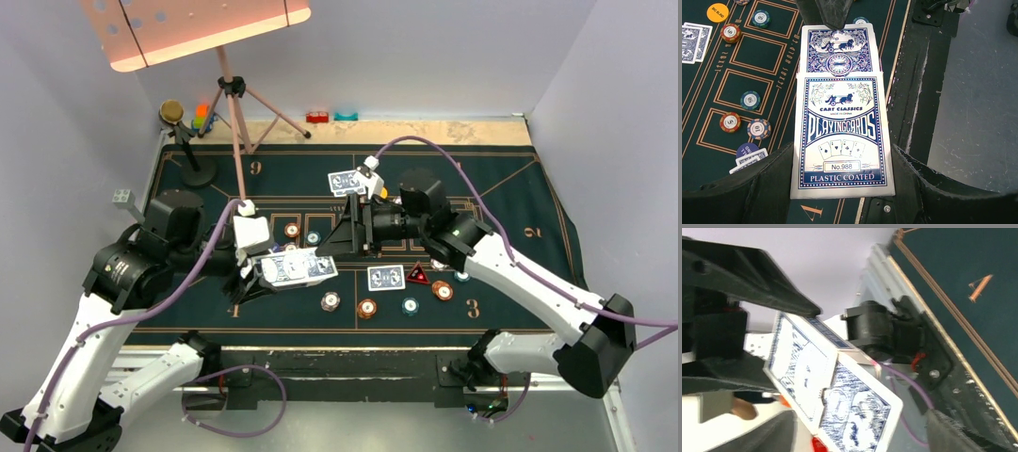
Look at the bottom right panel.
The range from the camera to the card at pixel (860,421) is 6 inches.
